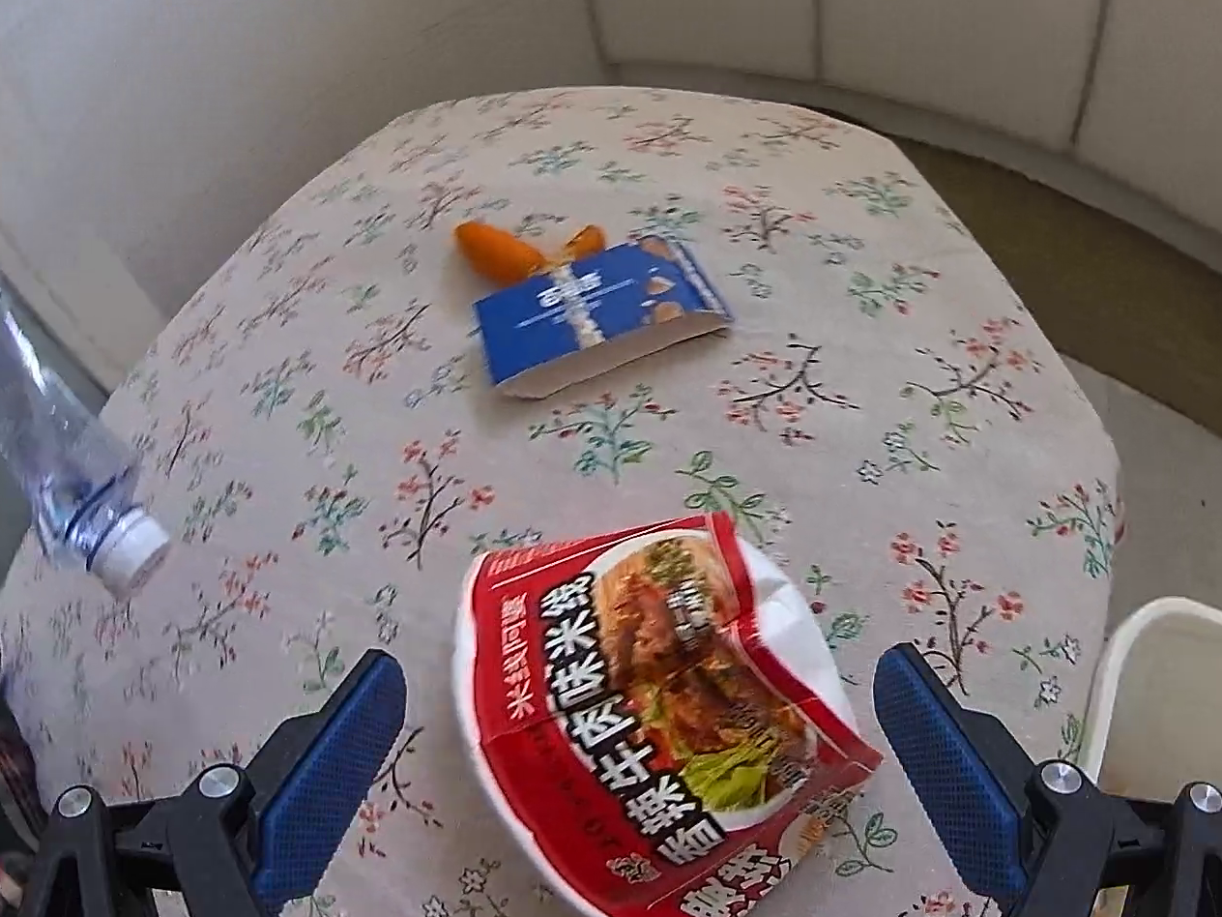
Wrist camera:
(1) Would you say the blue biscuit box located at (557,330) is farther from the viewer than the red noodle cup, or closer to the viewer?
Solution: farther
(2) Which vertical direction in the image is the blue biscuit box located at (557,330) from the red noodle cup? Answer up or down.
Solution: up
